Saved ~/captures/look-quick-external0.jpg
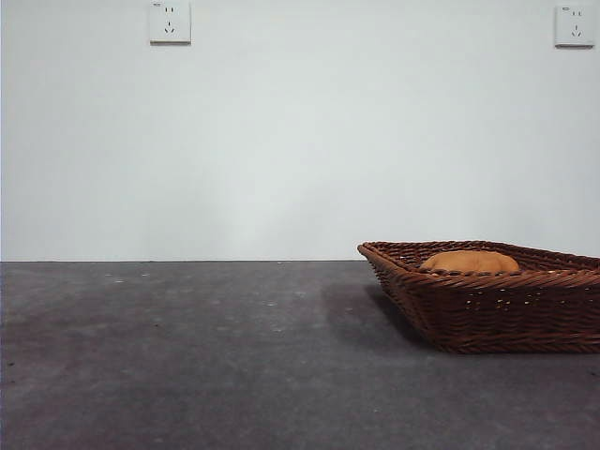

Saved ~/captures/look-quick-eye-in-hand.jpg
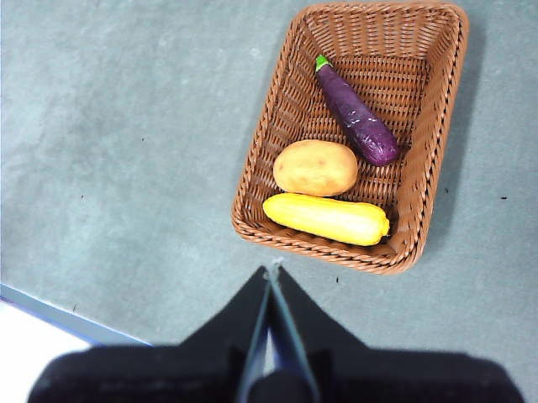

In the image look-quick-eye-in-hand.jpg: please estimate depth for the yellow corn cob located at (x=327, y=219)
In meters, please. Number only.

0.377

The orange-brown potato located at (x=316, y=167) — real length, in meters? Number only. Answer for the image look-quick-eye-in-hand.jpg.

0.089

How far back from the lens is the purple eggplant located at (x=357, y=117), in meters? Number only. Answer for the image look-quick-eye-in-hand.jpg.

0.401

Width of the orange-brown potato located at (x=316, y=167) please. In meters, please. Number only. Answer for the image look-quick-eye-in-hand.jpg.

0.056

